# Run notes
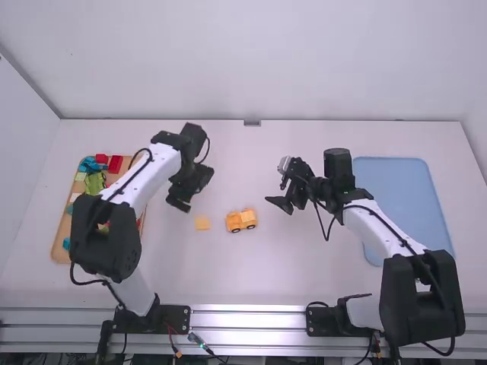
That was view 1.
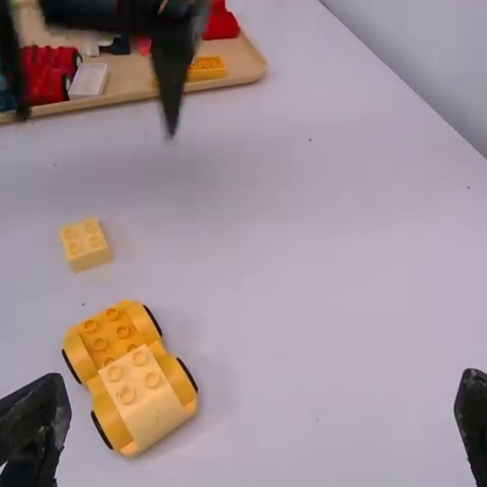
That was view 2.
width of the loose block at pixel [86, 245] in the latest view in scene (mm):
33
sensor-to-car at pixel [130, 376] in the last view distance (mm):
233
